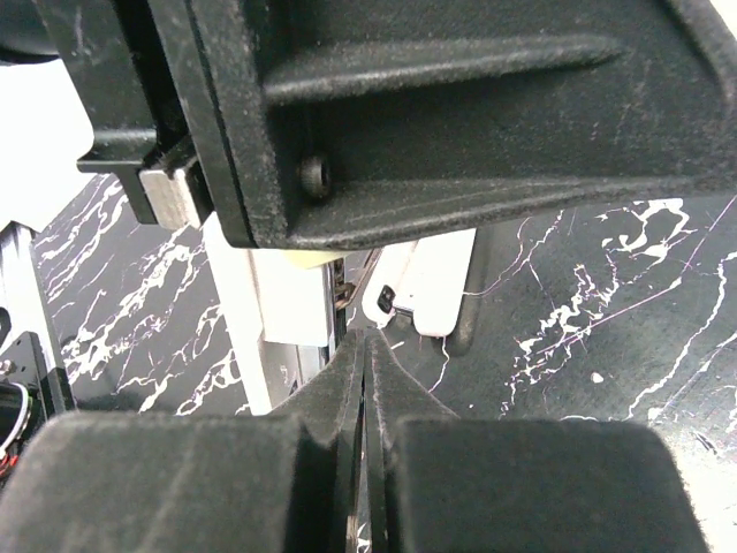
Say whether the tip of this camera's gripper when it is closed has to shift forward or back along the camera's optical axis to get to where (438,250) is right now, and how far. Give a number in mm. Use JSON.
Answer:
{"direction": "forward", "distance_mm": 108}

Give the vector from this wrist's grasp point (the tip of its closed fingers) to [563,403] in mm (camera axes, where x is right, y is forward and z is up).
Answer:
(97, 71, -40)

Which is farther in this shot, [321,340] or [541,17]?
[321,340]

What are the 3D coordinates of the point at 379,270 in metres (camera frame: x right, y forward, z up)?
(0.006, 0.268, 0.006)

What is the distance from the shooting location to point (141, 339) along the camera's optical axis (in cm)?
38.3

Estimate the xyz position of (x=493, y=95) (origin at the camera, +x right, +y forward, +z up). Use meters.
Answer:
(0.018, 0.066, 0.027)

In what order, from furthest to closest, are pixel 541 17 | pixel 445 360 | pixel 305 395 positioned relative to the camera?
pixel 445 360
pixel 305 395
pixel 541 17

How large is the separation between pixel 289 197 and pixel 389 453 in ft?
0.13

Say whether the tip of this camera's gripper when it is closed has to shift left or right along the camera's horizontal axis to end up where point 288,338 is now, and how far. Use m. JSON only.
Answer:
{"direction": "left", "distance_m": 0.019}

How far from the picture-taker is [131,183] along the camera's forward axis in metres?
0.06

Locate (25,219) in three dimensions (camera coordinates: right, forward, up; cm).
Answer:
(-45.4, 59.0, 8.1)

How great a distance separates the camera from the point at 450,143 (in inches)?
2.81

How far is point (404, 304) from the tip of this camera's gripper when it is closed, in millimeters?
112

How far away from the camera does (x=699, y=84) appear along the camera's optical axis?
6.3 cm

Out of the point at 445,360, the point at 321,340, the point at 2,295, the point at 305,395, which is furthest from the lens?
the point at 2,295

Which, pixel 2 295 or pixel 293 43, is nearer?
pixel 293 43

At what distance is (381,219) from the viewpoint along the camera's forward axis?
7.0cm

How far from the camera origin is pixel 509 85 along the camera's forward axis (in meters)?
0.07

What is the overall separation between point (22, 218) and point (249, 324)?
2.130 ft

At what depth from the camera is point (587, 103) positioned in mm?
66

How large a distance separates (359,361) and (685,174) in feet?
0.26

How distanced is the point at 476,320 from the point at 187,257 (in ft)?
0.88

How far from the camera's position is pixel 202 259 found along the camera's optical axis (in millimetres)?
390

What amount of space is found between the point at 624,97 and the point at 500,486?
0.06 metres

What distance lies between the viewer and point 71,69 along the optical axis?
0.190 ft

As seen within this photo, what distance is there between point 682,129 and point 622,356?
17.9 cm

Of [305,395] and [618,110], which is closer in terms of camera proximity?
[618,110]
